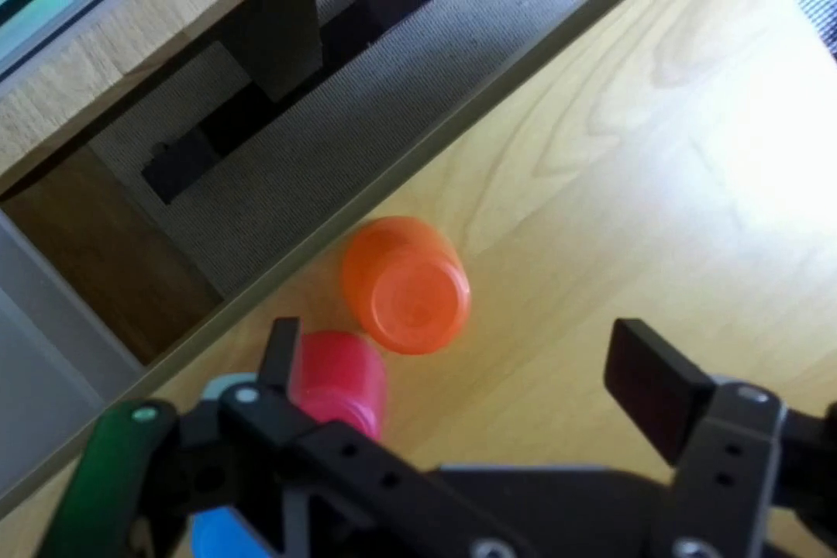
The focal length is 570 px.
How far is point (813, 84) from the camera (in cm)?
34.5
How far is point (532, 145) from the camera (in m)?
0.35
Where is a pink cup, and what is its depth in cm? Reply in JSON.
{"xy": [339, 382], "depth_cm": 30.5}
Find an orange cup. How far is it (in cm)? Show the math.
Location: (404, 281)
Endpoints: (353, 313), (458, 257)
Apparent span = √((458 - 353)² + (313 - 257)²) = 119 px
True span ≈ 5.9 cm
Distance = focal length · true span / apparent span = 570 · 5.9 / 119 = 28.3 cm
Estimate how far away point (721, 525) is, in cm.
7.4
